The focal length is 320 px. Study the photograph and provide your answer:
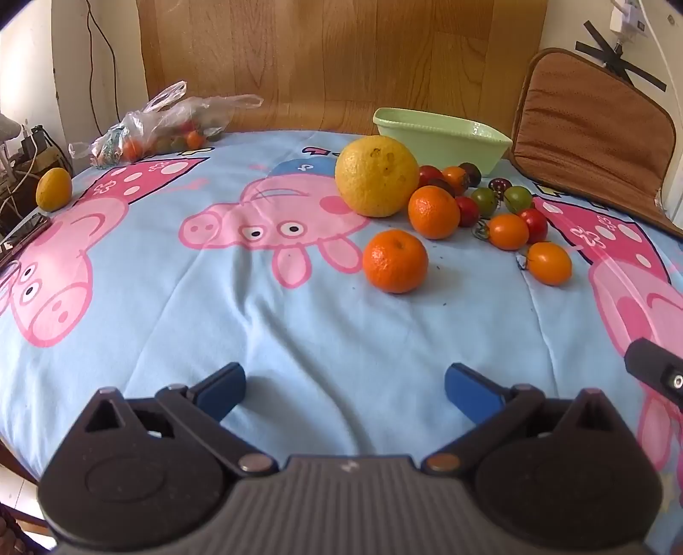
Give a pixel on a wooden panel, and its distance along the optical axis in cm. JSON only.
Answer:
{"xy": [333, 55], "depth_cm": 41.7}

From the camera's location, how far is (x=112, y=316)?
0.549ft

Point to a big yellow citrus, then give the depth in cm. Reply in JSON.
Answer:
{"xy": [376, 176], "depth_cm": 21.7}

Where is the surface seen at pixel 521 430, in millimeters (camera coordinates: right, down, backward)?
(46, 36, -70)

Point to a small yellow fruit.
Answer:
(53, 188)

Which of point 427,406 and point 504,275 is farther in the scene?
point 504,275

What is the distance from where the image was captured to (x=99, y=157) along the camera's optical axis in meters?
0.37

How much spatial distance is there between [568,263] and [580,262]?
0.186 feet

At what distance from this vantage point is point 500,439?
6.5 cm

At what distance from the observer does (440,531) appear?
4.1 cm

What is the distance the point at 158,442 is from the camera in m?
0.06

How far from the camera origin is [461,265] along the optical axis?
0.688 ft

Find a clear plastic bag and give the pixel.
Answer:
(166,124)

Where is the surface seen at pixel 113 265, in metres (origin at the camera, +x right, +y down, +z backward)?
(-0.190, -0.023, -0.203)

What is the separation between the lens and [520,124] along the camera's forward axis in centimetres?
42.5

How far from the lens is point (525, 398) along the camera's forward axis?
8.1 centimetres

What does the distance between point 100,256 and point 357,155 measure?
0.759 ft

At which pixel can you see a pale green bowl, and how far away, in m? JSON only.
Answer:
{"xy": [439, 136], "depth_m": 0.309}

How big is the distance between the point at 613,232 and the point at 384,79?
0.41 m

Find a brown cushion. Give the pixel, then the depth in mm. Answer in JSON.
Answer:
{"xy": [593, 128], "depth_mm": 373}

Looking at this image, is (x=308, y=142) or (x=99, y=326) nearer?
(x=99, y=326)

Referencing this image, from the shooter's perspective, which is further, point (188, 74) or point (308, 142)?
point (188, 74)

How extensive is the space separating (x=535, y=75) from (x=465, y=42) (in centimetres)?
12.7
